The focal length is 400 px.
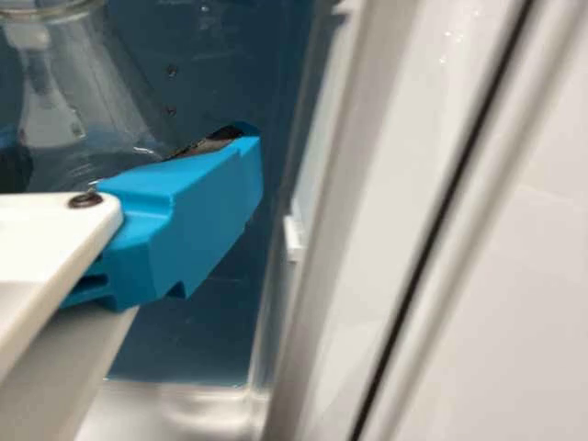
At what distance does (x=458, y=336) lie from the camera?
0.354ft

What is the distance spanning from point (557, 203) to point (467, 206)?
1.8 cm

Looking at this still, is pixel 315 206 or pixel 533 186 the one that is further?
pixel 315 206

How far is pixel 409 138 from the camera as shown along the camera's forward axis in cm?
11.4

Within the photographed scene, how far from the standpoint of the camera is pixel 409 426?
12.6 cm

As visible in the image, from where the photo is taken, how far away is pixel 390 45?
0.117 m

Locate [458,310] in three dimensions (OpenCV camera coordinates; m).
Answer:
(0.045, 0.024, 0.107)

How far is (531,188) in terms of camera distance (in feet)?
0.292

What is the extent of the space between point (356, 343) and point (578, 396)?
6.7 cm

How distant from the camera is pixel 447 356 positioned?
11.2 cm

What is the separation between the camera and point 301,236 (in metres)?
0.155

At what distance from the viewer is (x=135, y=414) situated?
25.9 cm

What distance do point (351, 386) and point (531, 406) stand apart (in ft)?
0.208

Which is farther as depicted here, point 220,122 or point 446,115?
point 220,122

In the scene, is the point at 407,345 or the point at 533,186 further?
the point at 407,345

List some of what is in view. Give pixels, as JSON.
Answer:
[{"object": "flask", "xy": [65, 83]}]

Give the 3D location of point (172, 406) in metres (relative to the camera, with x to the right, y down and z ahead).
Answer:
(-0.078, 0.123, 0.267)

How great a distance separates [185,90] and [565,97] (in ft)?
0.931
